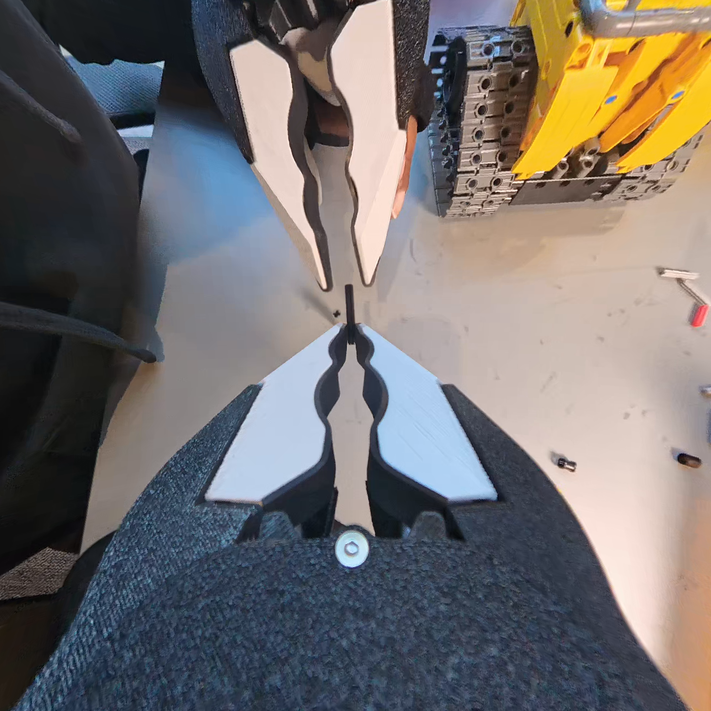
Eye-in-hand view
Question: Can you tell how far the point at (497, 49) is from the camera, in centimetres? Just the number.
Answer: 16.3

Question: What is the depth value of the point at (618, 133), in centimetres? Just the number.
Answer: 17.2

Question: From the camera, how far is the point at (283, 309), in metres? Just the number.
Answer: 0.220

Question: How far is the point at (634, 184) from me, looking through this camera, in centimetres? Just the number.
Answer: 20.0

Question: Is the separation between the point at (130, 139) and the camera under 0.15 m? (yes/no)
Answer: no

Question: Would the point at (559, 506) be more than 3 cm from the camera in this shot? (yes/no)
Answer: yes

